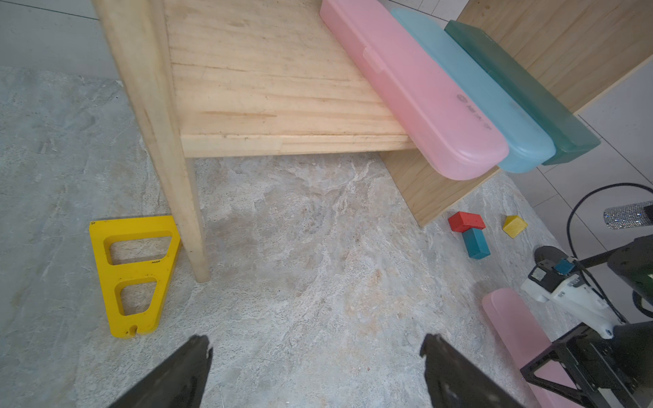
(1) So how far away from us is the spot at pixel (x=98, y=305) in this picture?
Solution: 237 mm.
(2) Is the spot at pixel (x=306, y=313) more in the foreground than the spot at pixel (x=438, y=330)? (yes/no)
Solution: Yes.
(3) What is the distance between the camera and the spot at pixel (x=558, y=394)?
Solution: 286 mm.
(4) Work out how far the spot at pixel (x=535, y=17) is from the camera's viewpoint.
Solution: 263 mm.
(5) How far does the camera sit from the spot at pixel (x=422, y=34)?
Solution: 251 mm.
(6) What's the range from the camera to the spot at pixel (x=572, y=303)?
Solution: 306 mm.
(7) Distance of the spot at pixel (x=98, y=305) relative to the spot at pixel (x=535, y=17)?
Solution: 565 mm.
